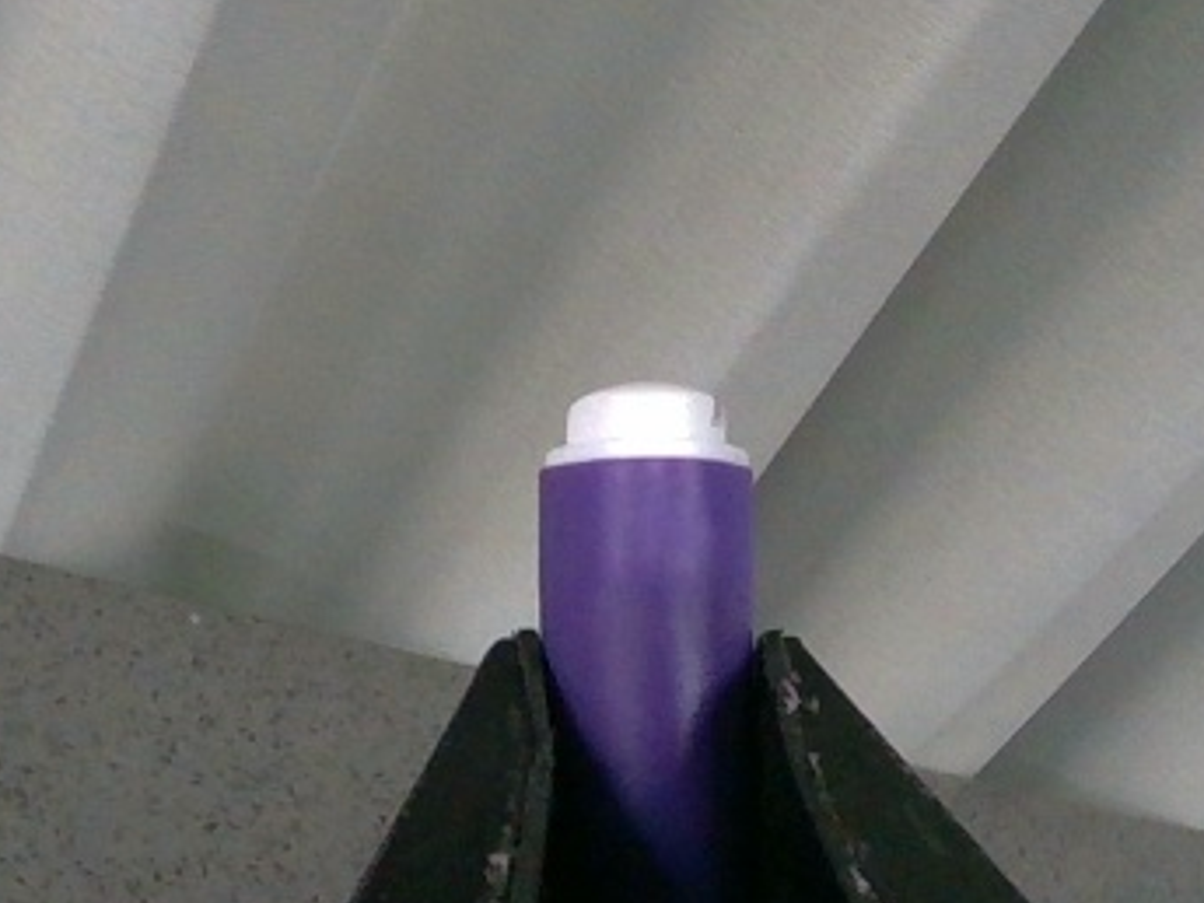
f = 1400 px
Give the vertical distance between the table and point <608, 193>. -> Around 14.7 centimetres.
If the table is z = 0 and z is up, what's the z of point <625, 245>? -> Around 13.9 centimetres.
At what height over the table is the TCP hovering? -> Around 19.3 centimetres.
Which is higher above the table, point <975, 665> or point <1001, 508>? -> Point <1001, 508>.
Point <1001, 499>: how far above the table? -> Around 11.2 centimetres.
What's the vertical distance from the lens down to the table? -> Around 24.8 centimetres.
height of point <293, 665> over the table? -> Around 0.0 centimetres.
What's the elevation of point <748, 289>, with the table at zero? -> Around 15.0 centimetres.
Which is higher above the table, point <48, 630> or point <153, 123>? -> Point <153, 123>.
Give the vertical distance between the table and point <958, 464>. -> Around 11.4 centimetres.
